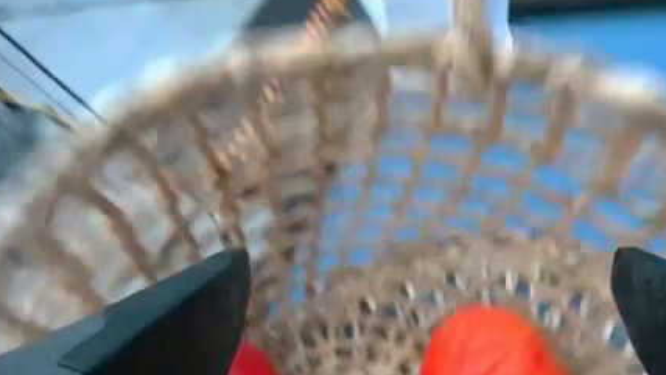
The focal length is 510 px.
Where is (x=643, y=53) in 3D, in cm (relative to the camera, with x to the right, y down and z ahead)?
(27.0, -11.7, 41.1)

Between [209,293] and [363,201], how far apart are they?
8.61 inches

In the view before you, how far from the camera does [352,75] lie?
0.182 m

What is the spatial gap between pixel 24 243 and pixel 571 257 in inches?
9.46

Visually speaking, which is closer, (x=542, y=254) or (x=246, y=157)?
(x=246, y=157)

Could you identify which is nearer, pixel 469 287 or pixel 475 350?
pixel 475 350

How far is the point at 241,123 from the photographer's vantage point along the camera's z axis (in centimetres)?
20.3

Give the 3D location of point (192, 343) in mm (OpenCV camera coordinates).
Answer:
(-23, 25, 85)

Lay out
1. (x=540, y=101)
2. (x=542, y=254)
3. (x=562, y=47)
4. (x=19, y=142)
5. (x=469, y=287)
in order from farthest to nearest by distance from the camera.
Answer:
(x=19, y=142)
(x=562, y=47)
(x=469, y=287)
(x=542, y=254)
(x=540, y=101)

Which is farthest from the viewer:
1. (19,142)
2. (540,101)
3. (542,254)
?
(19,142)

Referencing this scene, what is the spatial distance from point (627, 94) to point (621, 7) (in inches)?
15.70

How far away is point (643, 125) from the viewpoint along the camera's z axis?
139 millimetres

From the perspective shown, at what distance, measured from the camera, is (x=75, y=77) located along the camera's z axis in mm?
2993

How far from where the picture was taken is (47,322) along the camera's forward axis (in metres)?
0.183

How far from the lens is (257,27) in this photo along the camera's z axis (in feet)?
8.423

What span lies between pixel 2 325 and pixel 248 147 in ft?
0.347

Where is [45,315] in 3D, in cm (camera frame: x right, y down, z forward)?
(-9.8, 4.4, 18.2)

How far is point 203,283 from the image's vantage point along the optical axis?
89 millimetres

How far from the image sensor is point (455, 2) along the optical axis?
0.141 meters

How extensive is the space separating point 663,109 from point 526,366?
0.138 m

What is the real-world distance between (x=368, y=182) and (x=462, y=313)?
0.091 meters

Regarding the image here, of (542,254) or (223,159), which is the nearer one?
(223,159)

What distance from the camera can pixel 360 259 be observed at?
1.122 feet
